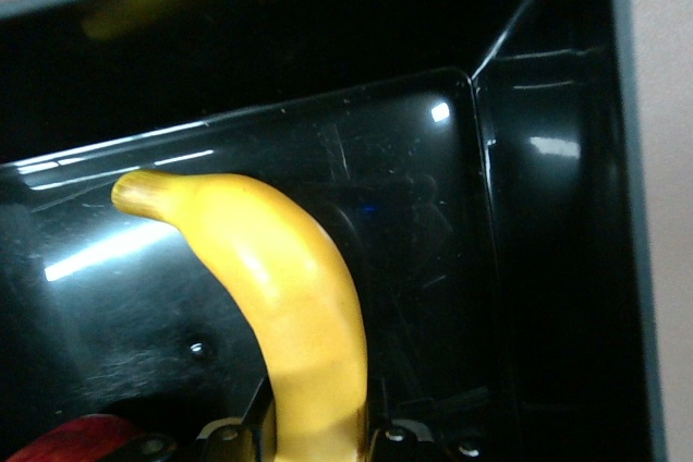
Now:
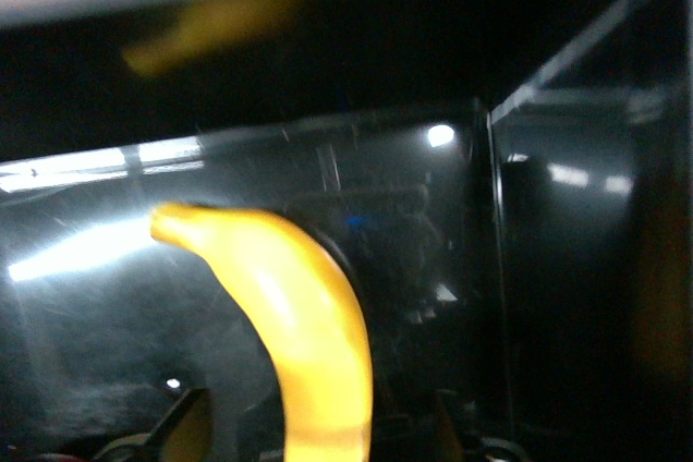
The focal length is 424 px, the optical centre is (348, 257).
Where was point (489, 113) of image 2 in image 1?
[471, 84]
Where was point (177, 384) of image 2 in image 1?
[199, 347]
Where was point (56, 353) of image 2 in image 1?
[89, 325]
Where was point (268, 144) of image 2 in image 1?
[270, 123]
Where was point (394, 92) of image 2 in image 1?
[383, 68]
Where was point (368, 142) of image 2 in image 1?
[362, 116]
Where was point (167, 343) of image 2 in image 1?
[188, 311]
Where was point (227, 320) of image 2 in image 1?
hidden
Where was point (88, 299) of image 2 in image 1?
[116, 274]
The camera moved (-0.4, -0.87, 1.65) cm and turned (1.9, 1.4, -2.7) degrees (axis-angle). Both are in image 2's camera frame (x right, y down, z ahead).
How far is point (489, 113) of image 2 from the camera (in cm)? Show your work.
Match in image 1: (471, 84)
Lens distortion: small
Corrected for the turn = (471, 84) rotated by (-1.9, -1.4, 2.7) degrees = (466, 107)
Shift in x = 466 - 489 = -23 px
Pixels from centre = 466 - 348 = 118 px
Depth = (focal length * move right - pixels from centre * move ahead) / shift = (424 * (-0.4) - 118 * 1.65) / (-23) = (-169.6 - 194.7) / (-23) = -364.3 / (-23) = 15.8 cm
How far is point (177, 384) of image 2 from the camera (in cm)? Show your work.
Match in image 1: (199, 347)
Lens distortion: small
Corrected for the turn = (199, 347) rotated by (-1.9, -1.4, 2.7) degrees = (182, 355)
Shift in y = 355 - 384 = -29 px
Pixels from centre = 355 - 257 = 98 px
Depth = (focal length * move down - pixels from centre * move ahead) / shift = (424 * (-0.87) - 98 * 1.65) / (-29) = (-368.88 - 161.7) / (-29) = -530.58 / (-29) = 18.3 cm
